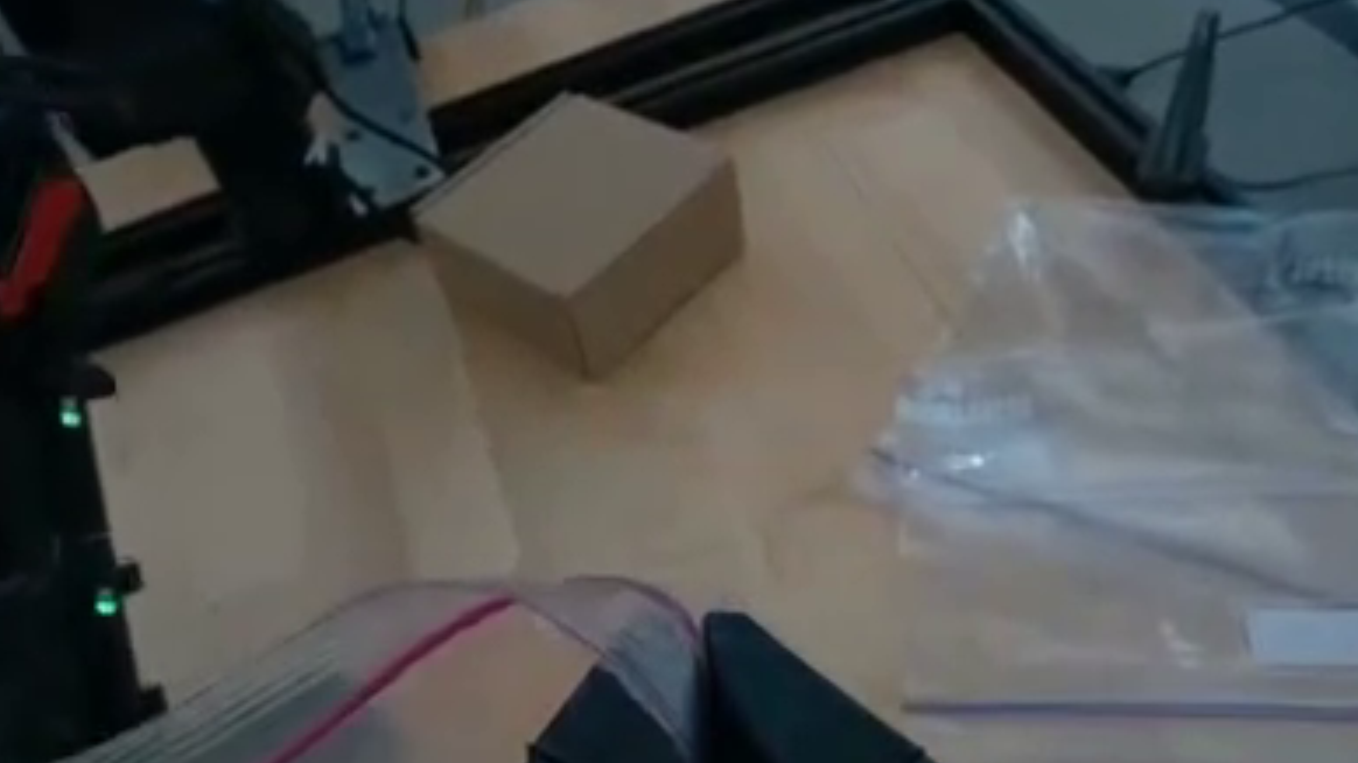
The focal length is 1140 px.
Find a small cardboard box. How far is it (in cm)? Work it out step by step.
Pixel: (582, 229)
Endpoints: (479, 321), (686, 133)
Apparent size = √((686 - 479)² + (321 - 133)²) = 280 px
Real size ≈ 12.5 cm
Distance from the camera = focal length × real size / apparent size = 1140 × 12.5 / 280 = 50.9 cm
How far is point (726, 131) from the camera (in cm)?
59.0
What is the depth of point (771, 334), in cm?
49.2
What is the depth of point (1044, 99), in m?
0.54
